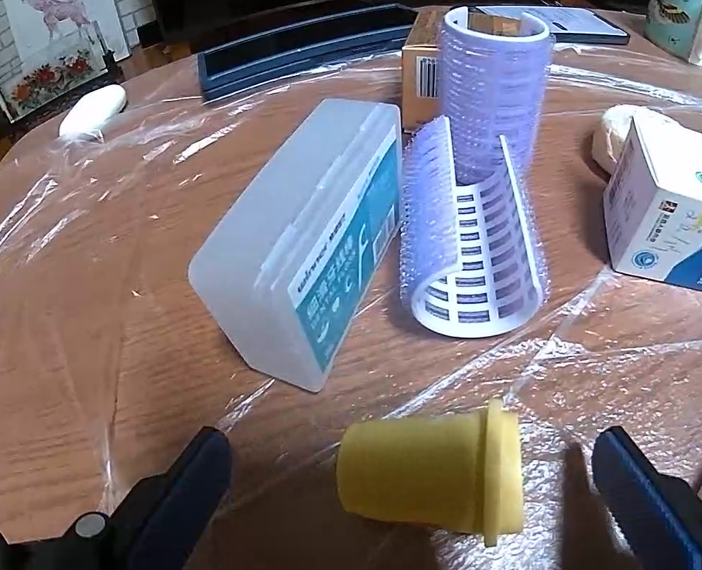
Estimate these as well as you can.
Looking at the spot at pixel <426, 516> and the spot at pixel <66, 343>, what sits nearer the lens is the spot at pixel <426, 516>.
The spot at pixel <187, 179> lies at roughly 205 mm from the camera.
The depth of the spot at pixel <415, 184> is 132 mm.
